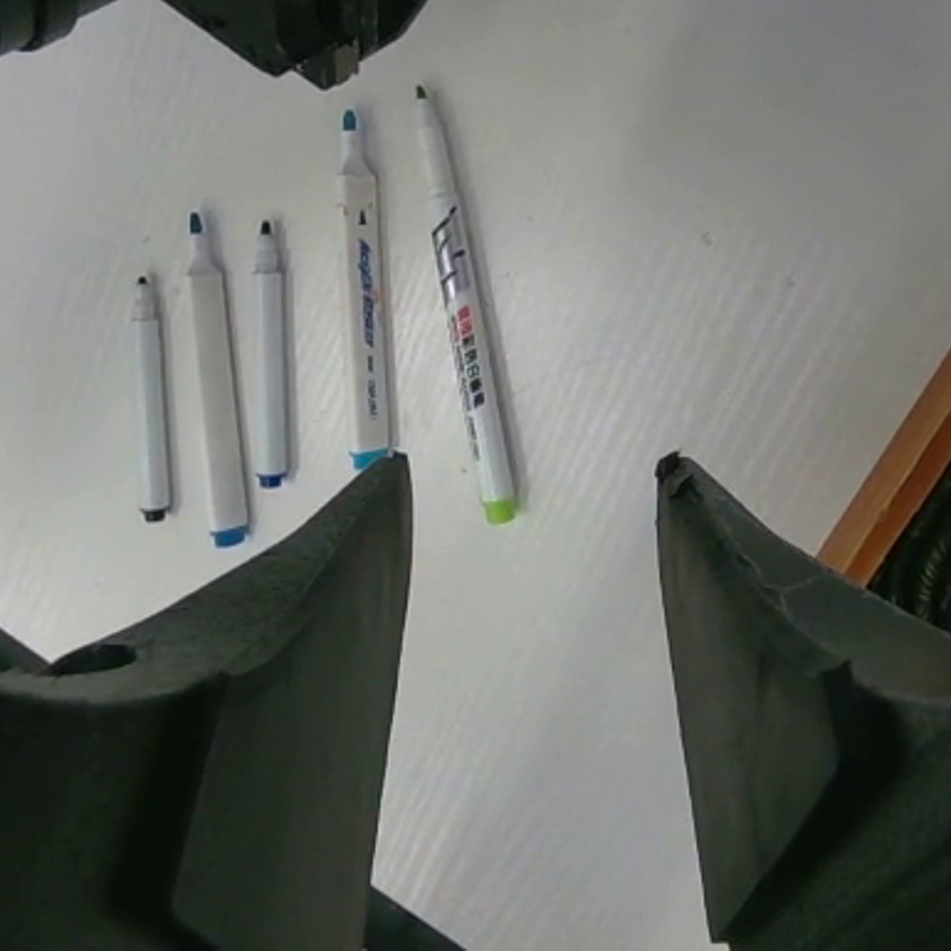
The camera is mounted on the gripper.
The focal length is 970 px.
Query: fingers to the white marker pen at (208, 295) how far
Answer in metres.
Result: 0.20
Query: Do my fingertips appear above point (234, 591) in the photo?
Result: yes
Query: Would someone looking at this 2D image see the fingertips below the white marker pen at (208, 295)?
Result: yes
